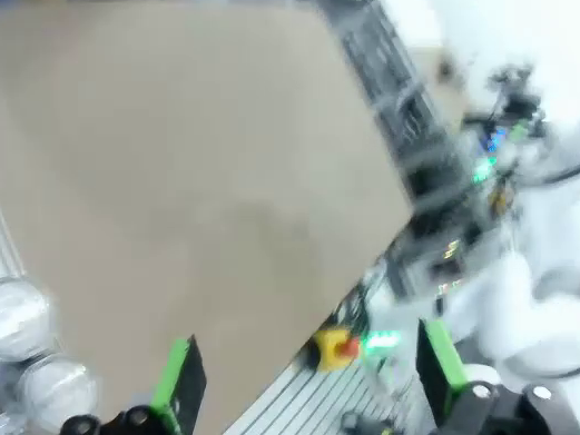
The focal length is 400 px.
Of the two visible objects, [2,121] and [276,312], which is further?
[276,312]

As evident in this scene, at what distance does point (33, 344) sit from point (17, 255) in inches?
6.98

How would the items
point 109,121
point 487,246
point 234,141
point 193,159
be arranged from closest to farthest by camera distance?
point 109,121
point 193,159
point 234,141
point 487,246

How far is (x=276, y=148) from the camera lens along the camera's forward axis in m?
0.698

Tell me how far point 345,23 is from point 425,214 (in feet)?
5.082

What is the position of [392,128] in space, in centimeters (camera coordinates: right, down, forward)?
(93.6, -82.1, 355.2)

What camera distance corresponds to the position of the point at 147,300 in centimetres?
43.8

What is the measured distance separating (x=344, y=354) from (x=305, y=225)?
0.930 ft

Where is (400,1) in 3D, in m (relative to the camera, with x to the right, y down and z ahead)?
(0.772, -1.538, 2.509)

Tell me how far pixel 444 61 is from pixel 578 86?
1457 millimetres

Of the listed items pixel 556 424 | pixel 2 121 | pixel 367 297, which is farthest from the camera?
pixel 367 297

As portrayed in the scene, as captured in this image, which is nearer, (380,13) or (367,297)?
(367,297)

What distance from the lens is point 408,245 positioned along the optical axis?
307.3cm

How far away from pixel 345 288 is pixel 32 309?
57.8 centimetres

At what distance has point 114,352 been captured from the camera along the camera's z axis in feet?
1.272

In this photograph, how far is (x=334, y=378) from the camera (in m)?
0.838

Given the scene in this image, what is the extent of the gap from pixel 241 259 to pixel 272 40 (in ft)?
1.599

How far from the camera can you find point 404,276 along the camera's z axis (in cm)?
318.8

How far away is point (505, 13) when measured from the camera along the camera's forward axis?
3029mm

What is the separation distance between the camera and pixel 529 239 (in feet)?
8.047

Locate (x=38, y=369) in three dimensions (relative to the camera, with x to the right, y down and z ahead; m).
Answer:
(-0.161, 0.096, 0.209)

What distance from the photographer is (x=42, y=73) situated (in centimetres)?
40.4

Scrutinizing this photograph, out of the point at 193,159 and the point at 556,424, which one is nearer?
the point at 556,424
